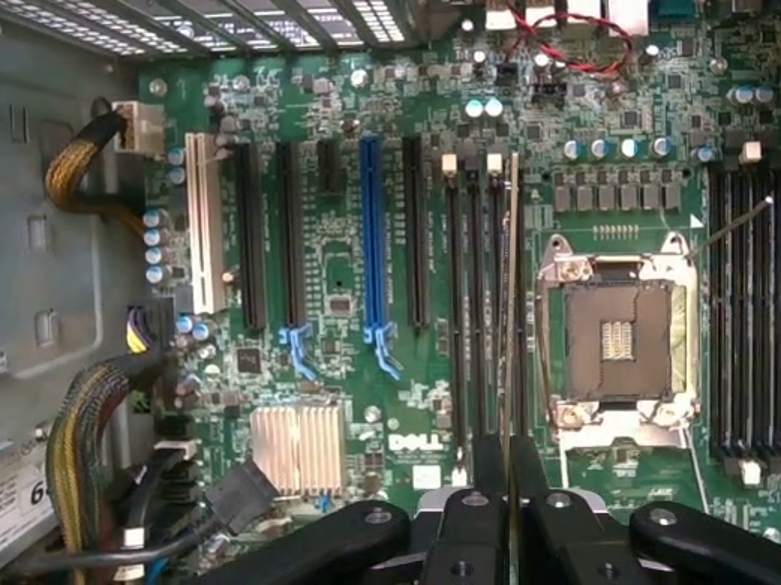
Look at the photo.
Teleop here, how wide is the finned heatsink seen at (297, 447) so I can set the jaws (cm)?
4.7 centimeters

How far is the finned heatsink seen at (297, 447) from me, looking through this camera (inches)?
11.5 inches

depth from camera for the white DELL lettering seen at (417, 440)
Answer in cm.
29.6 centimeters

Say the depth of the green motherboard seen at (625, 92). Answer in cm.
28.2 centimeters

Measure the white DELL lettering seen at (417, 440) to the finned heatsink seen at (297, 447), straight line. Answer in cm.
6.0 centimeters

